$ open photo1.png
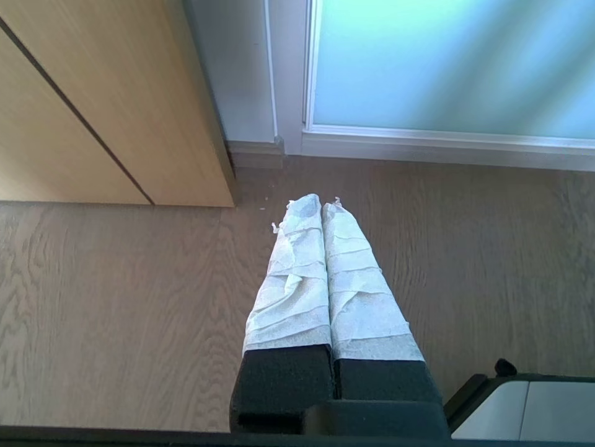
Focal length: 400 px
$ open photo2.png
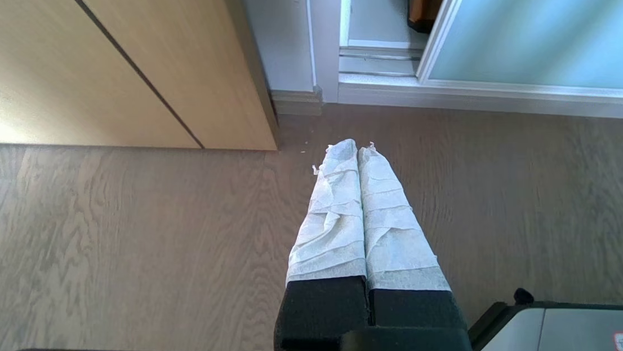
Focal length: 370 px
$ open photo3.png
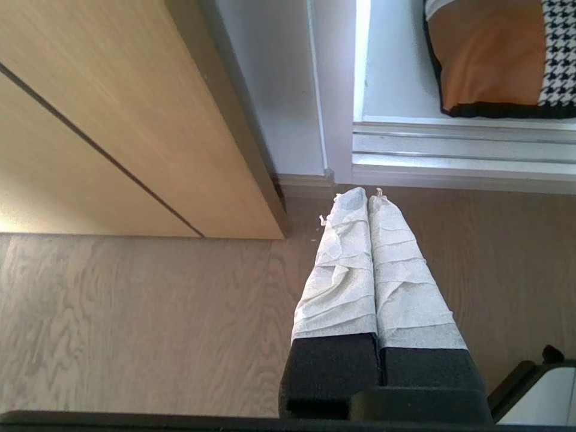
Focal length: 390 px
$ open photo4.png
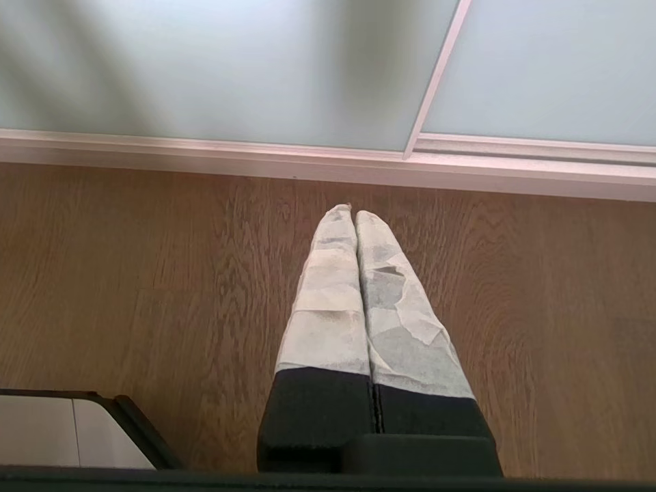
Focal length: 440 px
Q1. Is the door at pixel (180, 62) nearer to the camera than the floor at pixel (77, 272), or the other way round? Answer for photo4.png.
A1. the door

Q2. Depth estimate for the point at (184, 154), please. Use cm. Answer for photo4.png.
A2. approximately 77.3 cm

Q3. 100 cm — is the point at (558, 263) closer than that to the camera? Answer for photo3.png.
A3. yes

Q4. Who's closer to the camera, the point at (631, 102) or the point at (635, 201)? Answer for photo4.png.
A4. the point at (631, 102)

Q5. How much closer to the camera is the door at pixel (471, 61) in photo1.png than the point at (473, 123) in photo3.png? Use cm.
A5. 13.1 cm

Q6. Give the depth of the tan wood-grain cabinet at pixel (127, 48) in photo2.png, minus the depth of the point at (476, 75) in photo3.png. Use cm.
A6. -18.1 cm

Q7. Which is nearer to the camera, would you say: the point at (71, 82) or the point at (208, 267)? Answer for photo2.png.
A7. the point at (71, 82)

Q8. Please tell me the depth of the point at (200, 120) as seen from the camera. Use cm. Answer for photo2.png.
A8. approximately 64.3 cm

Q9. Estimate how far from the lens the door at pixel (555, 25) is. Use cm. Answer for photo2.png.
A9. approximately 56.9 cm

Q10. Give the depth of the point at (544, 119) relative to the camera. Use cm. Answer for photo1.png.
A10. approximately 71.0 cm

